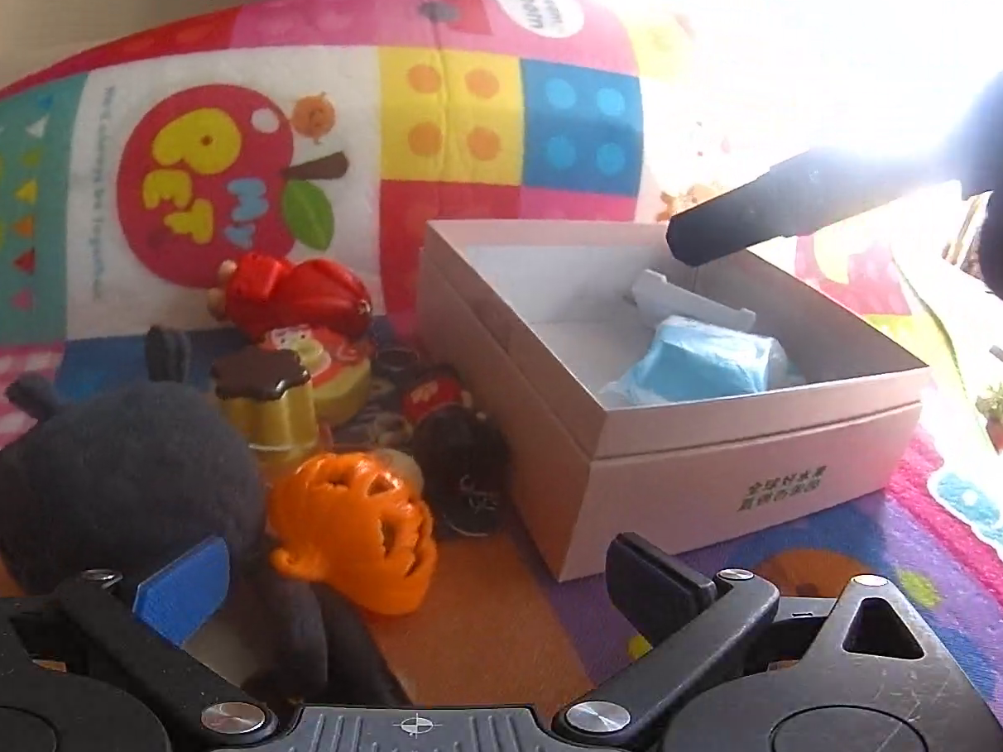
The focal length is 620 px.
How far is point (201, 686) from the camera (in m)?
0.067
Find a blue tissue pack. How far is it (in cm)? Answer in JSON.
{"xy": [703, 360], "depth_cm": 24.8}
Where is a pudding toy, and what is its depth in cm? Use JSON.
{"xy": [268, 397], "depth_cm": 22.1}
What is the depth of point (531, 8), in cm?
40.1
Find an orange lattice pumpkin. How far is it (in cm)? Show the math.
Location: (363, 529)
Opposite edges: (272, 487), (436, 562)
Size in the image = √((436 - 272)² + (562 - 487)²) = 180 px
Real size ≈ 5.5 cm
Distance = focal length · real size / size in the image = 620 · 5.5 / 180 = 18.9 cm
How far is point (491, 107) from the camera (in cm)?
38.4
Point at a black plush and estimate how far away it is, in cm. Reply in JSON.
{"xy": [115, 480], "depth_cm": 14.9}
